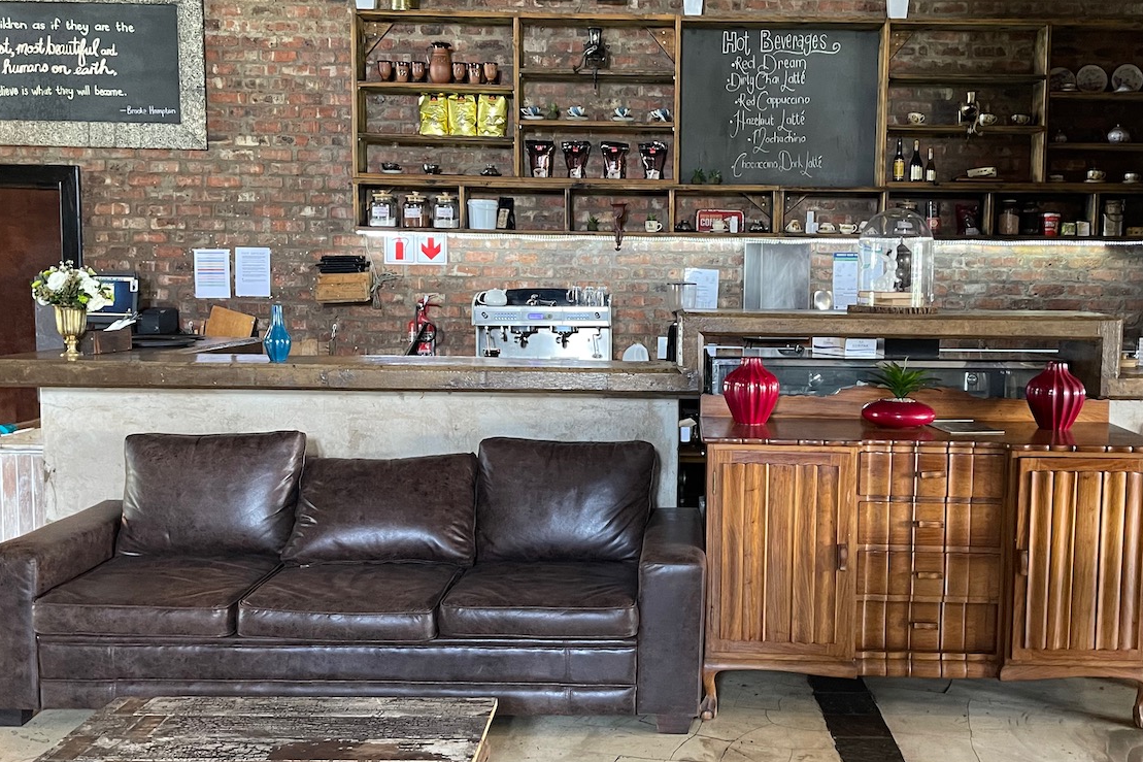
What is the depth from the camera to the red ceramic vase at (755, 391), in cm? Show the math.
Edge pixels: (751, 357), (751, 424)
True size across the line of sight ~ 23.5 cm
Size in pixels = 424 - 357 = 67 px
Focal length ~ 1070 px
Distance from the camera = focal length * true size / size in pixels = 1070 * 23.5 / 67 = 375.3 cm
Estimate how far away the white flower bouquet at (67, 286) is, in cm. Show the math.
Edge pixels: (31, 282), (113, 297)
True size across the line of sight ~ 33.1 cm
Size in pixels = sqrt((113 - 31)**2 + (297 - 282)**2) = 83 px
Distance from the camera = focal length * true size / size in pixels = 1070 * 33.1 / 83 = 426.7 cm
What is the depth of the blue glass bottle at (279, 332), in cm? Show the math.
Edge pixels: (277, 302), (277, 362)
True size across the line of sight ~ 27.1 cm
Size in pixels = 362 - 302 = 60 px
Distance from the camera = focal length * true size / size in pixels = 1070 * 27.1 / 60 = 483.3 cm
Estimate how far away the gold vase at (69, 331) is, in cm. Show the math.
Edge pixels: (65, 305), (76, 358)
True size across the line of sight ~ 21.8 cm
Size in pixels = sqrt((76 - 65)**2 + (358 - 305)**2) = 54 px
Distance from the camera = focal length * true size / size in pixels = 1070 * 21.8 / 54 = 432.0 cm
